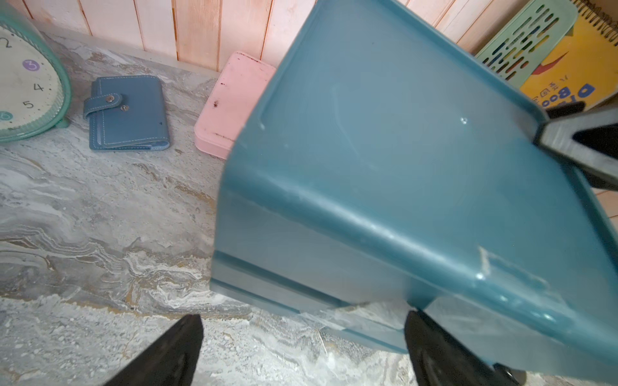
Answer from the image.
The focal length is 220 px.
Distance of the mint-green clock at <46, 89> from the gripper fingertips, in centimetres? ~32.1cm
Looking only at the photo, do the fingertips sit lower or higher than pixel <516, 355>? higher
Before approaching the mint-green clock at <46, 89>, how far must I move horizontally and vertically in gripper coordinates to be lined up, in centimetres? left: 25.6cm, up: 8.1cm
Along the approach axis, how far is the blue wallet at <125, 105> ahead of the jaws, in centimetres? ~22.7cm
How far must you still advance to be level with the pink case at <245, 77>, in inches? ~13.1in
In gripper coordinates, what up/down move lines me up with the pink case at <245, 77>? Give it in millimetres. up: 92mm
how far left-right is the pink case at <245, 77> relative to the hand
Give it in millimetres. left: 94mm
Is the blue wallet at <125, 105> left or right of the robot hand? left
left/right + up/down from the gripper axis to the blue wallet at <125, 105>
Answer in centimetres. left: 22.1cm, up: 6.2cm
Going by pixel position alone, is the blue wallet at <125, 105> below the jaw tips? no
